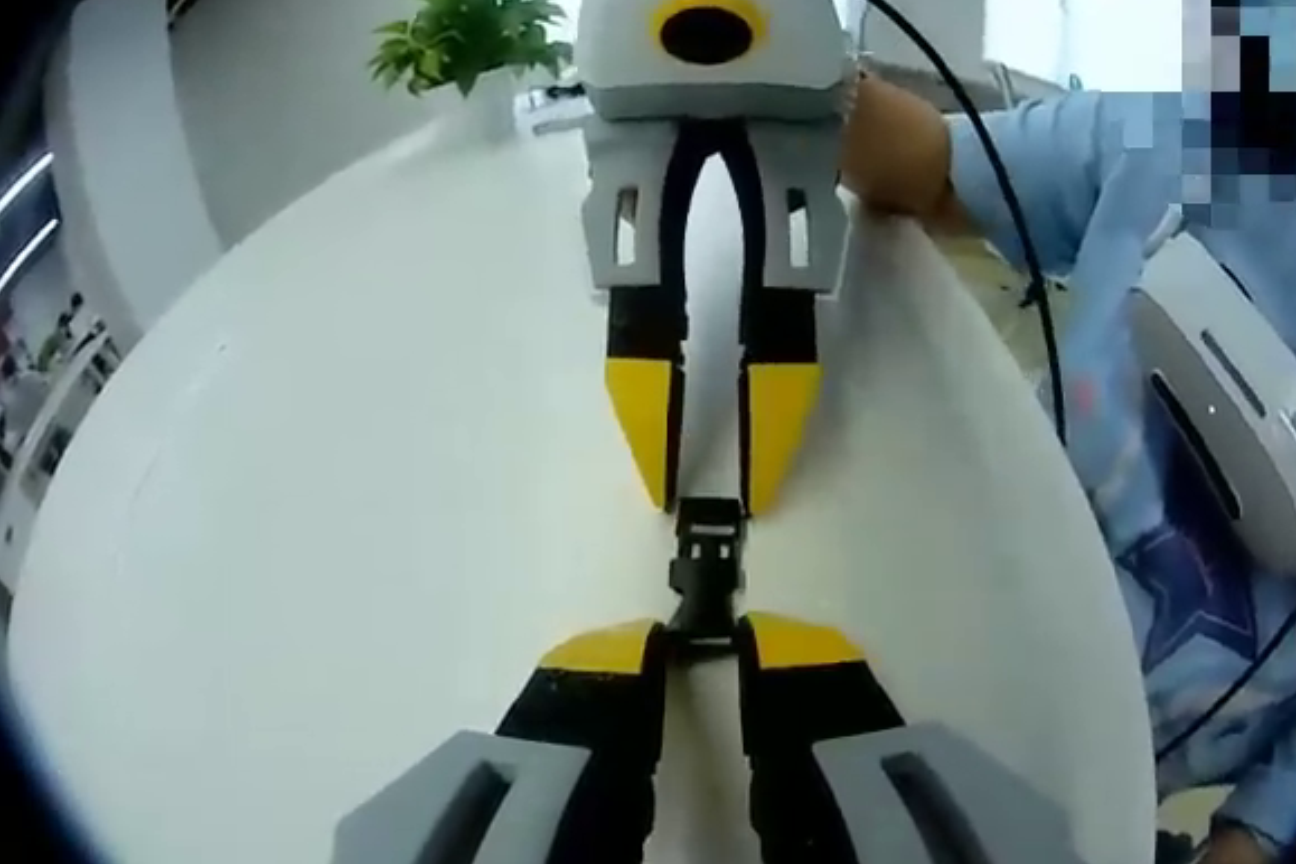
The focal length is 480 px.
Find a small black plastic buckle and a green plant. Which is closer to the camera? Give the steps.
Small black plastic buckle: at (703, 576), depth ≈ 12.9 cm
Green plant: at (480, 23), depth ≈ 52.7 cm
Depths: 12.9 < 52.7
Answer: small black plastic buckle
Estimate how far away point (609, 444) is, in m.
0.180
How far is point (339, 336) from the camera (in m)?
0.257
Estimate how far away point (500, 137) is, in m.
0.667
